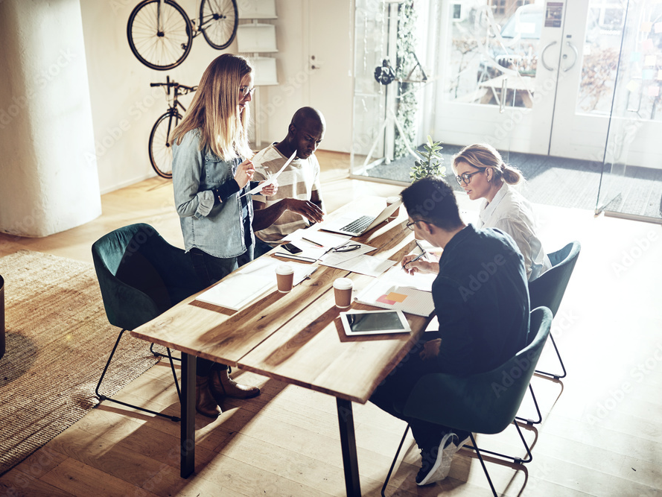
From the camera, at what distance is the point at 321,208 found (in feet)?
11.3

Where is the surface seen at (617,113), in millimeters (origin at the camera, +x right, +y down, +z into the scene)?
(2580, -1213, 5592)

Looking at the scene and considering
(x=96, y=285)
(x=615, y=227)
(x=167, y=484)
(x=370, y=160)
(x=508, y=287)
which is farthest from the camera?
(x=370, y=160)

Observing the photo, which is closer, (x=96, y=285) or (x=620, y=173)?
(x=96, y=285)

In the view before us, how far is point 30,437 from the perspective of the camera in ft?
8.99

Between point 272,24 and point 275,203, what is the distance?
17.9ft

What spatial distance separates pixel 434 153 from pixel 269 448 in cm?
195

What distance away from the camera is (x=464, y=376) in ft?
6.92

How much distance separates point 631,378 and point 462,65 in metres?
5.00

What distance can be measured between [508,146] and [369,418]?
15.2 feet

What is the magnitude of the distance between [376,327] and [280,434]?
0.89m

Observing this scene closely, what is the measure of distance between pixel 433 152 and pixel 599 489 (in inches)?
79.0

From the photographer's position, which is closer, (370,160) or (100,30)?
(100,30)

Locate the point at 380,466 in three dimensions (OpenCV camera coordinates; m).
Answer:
(0.21, 0.91, 2.58)

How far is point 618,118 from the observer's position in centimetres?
560

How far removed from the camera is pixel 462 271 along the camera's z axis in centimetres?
203

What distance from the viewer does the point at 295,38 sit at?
7.84 m

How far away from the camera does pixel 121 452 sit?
265cm

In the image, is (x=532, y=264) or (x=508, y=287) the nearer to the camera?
(x=508, y=287)

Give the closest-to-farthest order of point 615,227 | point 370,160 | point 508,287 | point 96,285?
point 508,287
point 96,285
point 615,227
point 370,160

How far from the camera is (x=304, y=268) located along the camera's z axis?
270cm

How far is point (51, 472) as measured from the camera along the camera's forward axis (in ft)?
8.31

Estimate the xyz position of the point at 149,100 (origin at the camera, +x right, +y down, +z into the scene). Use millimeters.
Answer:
(-1963, -1601, 6647)
